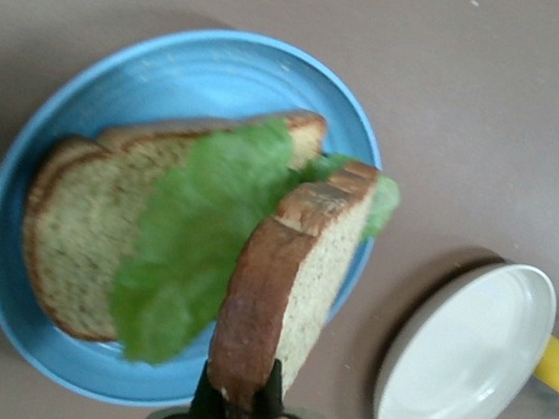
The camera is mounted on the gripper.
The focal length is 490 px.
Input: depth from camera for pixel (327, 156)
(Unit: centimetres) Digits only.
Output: 19.0
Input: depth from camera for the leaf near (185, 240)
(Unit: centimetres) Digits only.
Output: 17.6
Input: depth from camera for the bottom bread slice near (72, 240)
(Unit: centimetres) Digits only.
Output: 21.0
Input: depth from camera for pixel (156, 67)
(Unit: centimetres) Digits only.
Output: 20.2
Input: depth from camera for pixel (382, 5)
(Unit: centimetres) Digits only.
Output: 26.1
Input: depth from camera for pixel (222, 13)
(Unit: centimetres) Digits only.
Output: 22.2
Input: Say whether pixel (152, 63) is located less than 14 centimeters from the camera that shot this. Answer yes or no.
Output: No.
